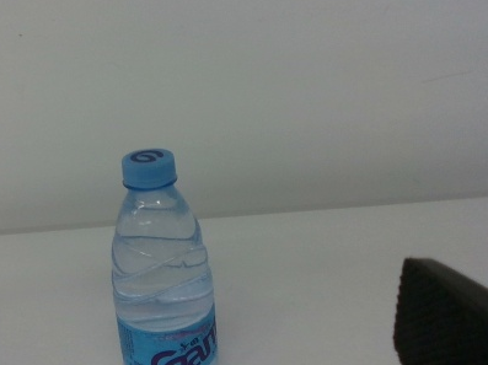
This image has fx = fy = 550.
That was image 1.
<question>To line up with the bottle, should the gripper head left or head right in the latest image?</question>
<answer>left</answer>
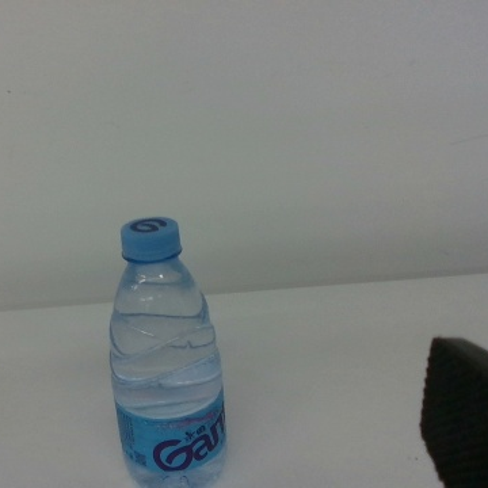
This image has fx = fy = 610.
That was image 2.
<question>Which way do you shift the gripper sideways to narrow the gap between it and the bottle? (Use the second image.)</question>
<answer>left</answer>
